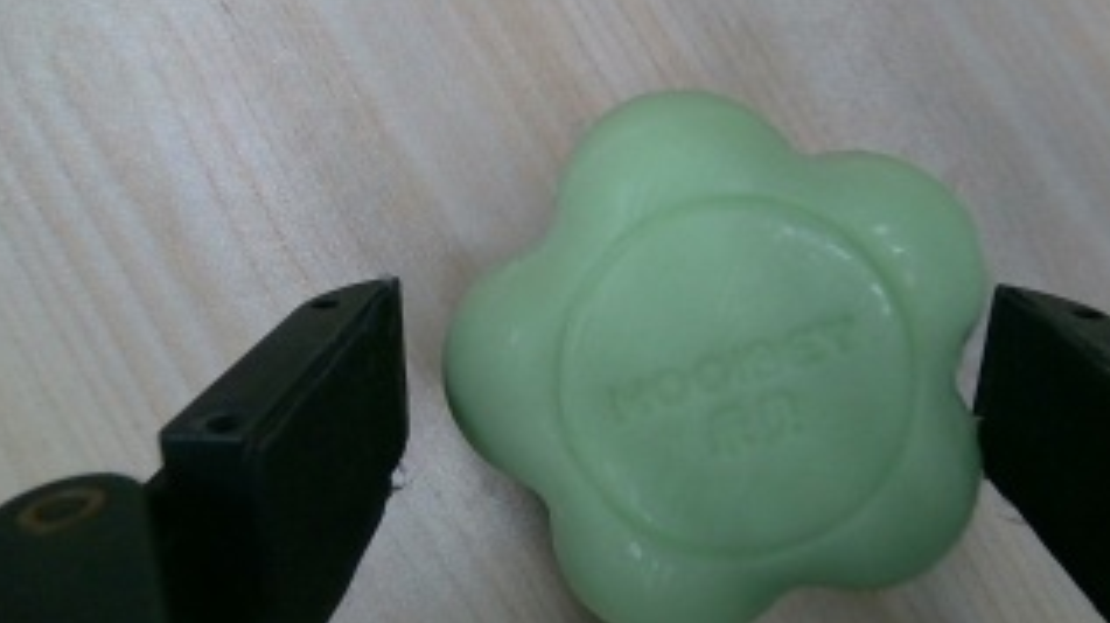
The real width of the light green flower-shaped soap bar is roughly 5.8 cm.
The camera is separated from the light green flower-shaped soap bar by 8.3 cm.
